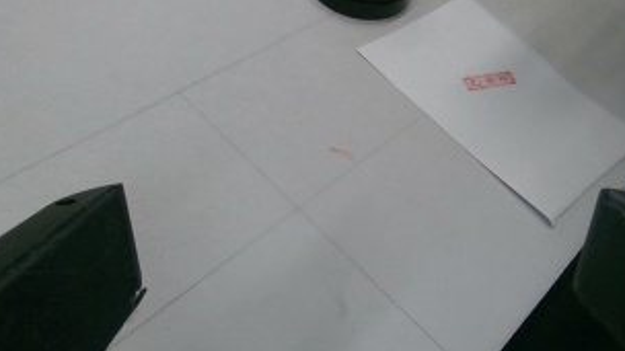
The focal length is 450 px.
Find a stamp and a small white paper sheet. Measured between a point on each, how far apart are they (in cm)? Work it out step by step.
Stamp: at (480, 83), depth ≈ 27.0 cm
Small white paper sheet: at (537, 132), depth ≈ 25.7 cm
Difference across the image ≈ 4.4 cm
Depth difference = 27.0 - 25.7 = 1.3 cm
Straight-line distance = sqrt(difference across the image^2 + depth difference^2) = sqrt(4.4^2 + 1.3^2) = 4.6 cm
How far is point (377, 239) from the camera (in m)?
0.208
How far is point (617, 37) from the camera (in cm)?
31.6
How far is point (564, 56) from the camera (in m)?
0.296
